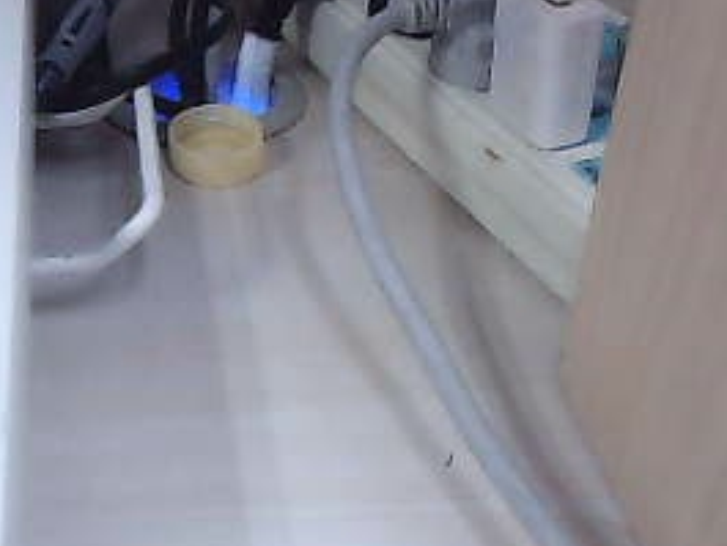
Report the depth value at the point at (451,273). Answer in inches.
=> 15.3 in
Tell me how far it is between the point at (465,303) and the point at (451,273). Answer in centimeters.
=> 1.7 cm
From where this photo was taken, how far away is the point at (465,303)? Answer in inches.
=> 14.7 in
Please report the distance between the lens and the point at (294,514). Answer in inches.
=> 11.8 in
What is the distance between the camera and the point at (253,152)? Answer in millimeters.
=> 429 mm
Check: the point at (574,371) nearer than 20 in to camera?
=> yes
